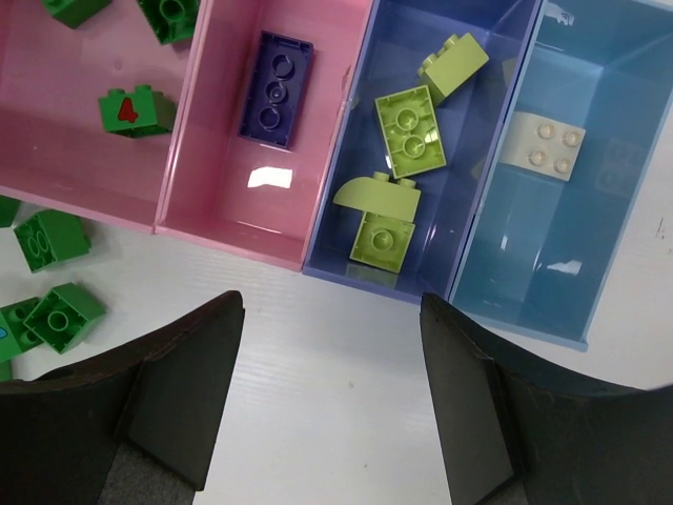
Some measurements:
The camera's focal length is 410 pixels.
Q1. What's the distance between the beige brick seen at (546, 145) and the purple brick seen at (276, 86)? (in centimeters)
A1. 16.5cm

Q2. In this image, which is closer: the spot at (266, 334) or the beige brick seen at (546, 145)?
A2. the beige brick seen at (546, 145)

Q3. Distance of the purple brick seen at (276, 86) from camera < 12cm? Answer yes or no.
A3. no

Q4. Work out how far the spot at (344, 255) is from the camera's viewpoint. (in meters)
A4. 0.263m

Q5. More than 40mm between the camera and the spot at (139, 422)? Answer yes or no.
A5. yes

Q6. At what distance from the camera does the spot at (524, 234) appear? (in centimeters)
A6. 26.9cm

